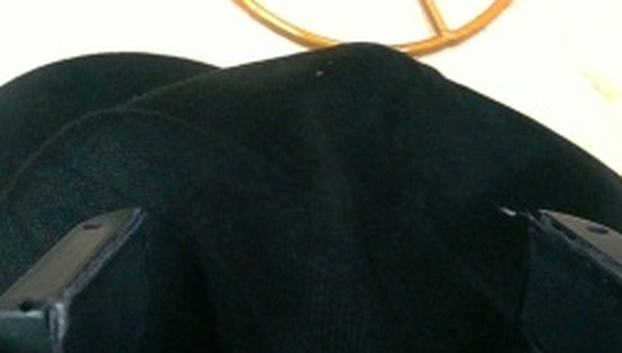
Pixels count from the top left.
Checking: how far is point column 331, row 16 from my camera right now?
Approx. 23.5cm
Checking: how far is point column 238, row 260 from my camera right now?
Approx. 12.0cm
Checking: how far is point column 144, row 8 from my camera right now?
Approx. 22.1cm
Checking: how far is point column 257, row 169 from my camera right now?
Approx. 12.7cm
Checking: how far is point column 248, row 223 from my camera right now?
Approx. 12.2cm
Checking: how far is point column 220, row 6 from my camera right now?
Approx. 22.7cm
